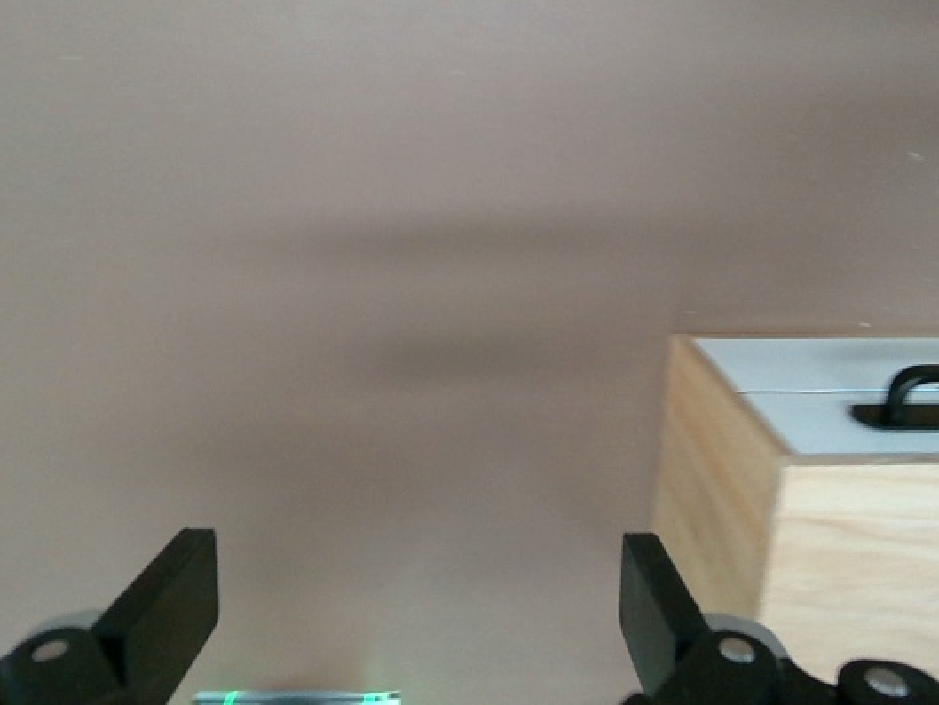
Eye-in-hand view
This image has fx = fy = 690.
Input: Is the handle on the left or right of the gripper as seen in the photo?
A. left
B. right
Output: B. right
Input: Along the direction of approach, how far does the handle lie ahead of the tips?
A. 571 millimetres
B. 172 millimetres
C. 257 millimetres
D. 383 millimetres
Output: C. 257 millimetres
